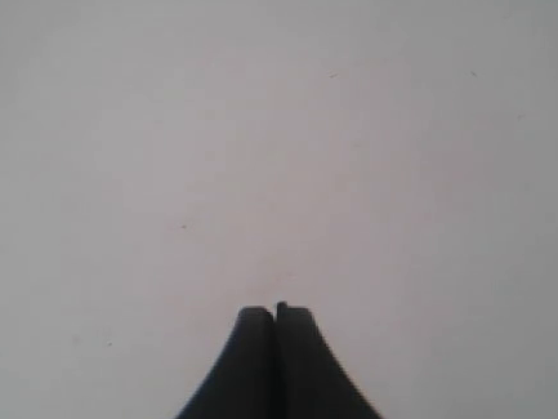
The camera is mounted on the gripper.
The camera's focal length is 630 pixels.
[request] Which one is deeper in the image, the surface at (245, 66) or the surface at (384, 350)? Use a full sentence.
[reply] Out of the surface at (384, 350) and the surface at (245, 66), the one further from the camera is the surface at (245, 66).
[request] What distance is the surface at (433, 395) from the camera at in inches? Round it. Use a full sentence.
[reply] The surface at (433, 395) is at a depth of 11 inches.
[request] How do the surface at (394, 252) and the surface at (498, 378) compare, which is closer to the camera? Use a full sentence.
[reply] From the camera's viewpoint, the closer of the surface at (394, 252) and the surface at (498, 378) is the surface at (498, 378).
[request] What's the distance between the surface at (30, 348) and the surface at (384, 350) in inches? Round it. Use a full sentence.
[reply] A string stretched from the surface at (30, 348) to the surface at (384, 350) would measure 7 inches.
